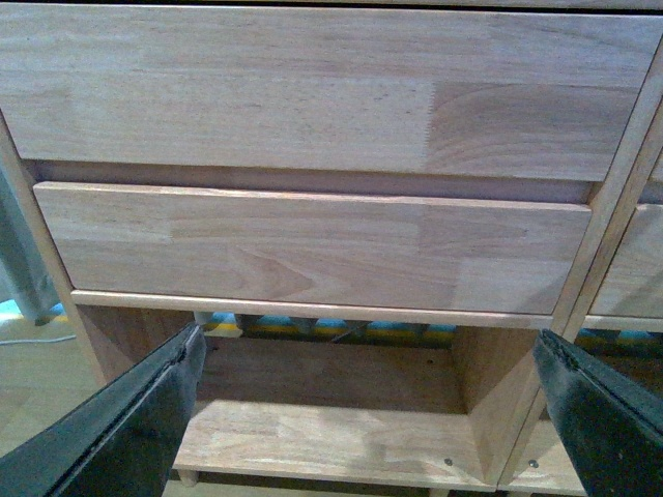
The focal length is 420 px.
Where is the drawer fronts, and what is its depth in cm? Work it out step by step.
Location: (312, 250)
Endpoints: (53, 238), (572, 260)
Apparent size = √((572 - 53)² + (260 - 238)²) = 519 px
True size ≈ 54.1 cm
Distance = focal length · true size / apparent size = 420 · 54.1 / 519 = 43.8 cm
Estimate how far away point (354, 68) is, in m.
0.326
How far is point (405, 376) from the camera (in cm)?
82.3
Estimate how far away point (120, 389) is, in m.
0.075
